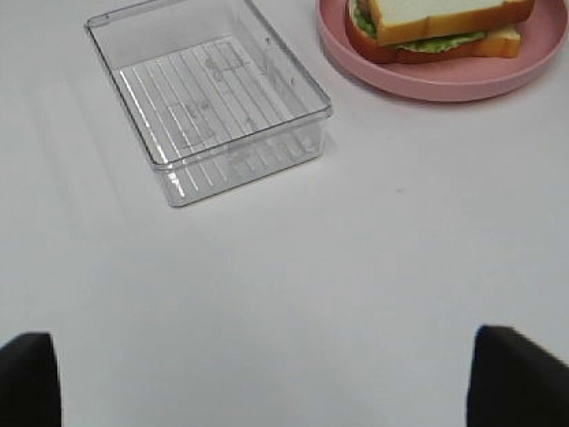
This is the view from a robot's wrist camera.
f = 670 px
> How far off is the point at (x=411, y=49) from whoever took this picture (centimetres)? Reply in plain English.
That's 54.4 centimetres.
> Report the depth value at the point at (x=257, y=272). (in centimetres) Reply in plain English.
I'd say 43.6 centimetres.
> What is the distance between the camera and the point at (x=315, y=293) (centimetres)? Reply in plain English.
I'd say 42.5 centimetres.
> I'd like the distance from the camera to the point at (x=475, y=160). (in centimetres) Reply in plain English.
The depth is 49.7 centimetres.
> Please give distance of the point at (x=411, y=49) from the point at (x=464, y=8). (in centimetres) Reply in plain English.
I get 5.0 centimetres.
